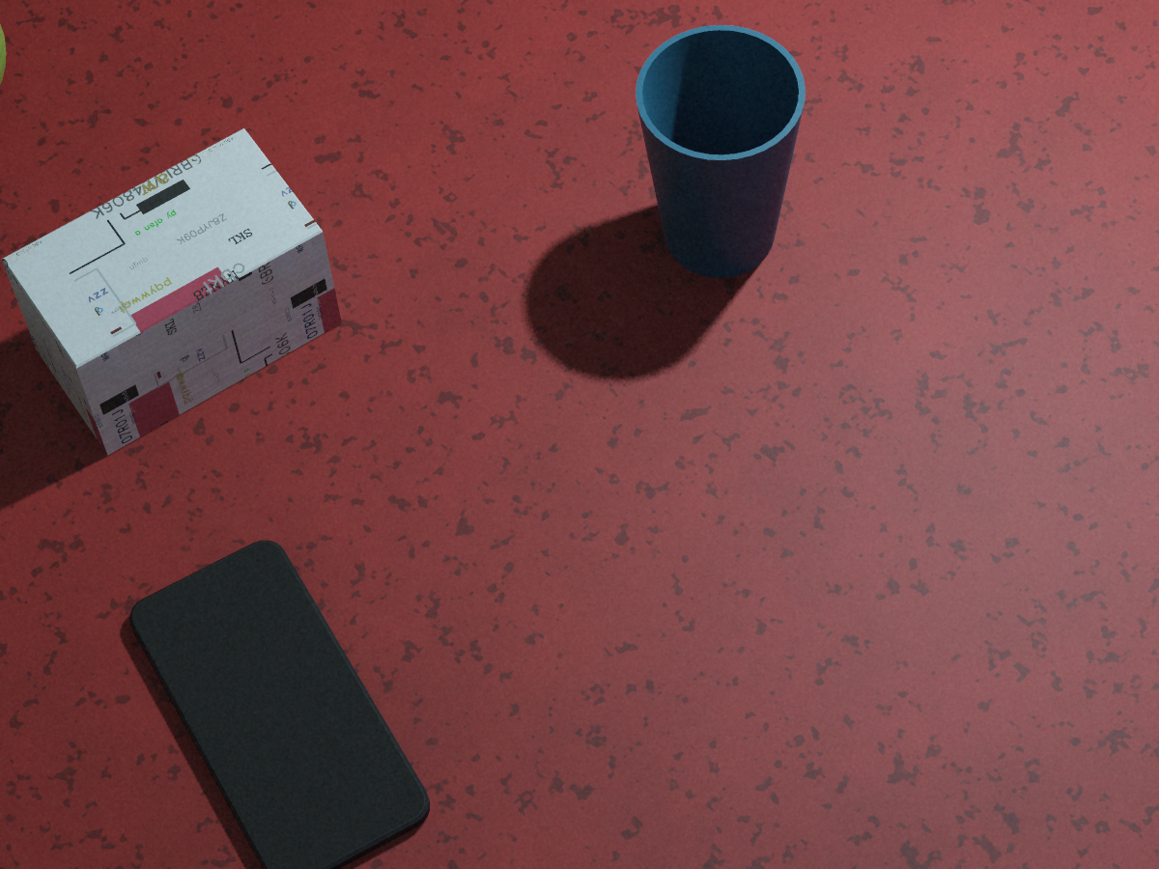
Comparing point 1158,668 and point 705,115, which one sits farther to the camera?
point 705,115

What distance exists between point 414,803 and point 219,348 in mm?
238

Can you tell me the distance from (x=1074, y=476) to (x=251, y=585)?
37.6 cm

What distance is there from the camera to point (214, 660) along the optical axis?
1.238m

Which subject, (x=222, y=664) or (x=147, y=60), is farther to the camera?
(x=147, y=60)

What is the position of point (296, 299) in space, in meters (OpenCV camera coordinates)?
(-0.131, -0.062, 1.298)

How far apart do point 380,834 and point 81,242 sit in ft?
0.994

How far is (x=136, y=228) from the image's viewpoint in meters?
1.274

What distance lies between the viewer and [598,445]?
1296 millimetres

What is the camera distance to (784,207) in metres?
1.361

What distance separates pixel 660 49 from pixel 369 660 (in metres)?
0.305

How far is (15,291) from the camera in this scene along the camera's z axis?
1.284 m

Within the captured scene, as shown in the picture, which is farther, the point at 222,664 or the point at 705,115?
the point at 705,115

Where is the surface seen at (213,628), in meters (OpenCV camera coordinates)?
(-0.162, 0.086, 1.247)

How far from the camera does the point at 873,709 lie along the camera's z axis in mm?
1223

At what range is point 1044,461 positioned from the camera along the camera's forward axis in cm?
128.3

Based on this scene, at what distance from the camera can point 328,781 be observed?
1.207m
